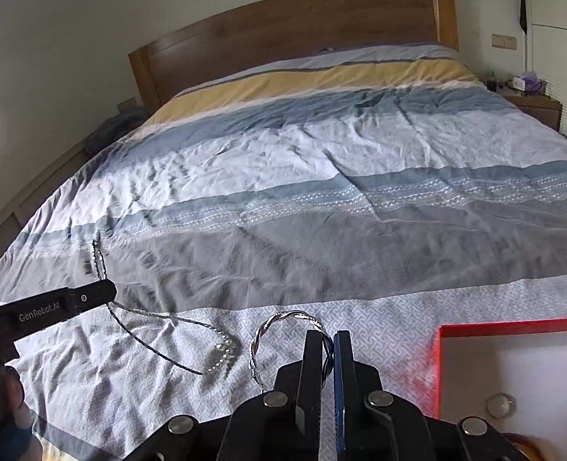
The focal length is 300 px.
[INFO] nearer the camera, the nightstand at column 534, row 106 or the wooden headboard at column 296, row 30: The nightstand.
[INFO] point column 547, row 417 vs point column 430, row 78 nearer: Point column 547, row 417.
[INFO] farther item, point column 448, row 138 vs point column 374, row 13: Point column 374, row 13.
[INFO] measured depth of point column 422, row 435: 2.1 inches.
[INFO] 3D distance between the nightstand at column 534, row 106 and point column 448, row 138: 43.0 inches.
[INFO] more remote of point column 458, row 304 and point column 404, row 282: Point column 404, row 282.
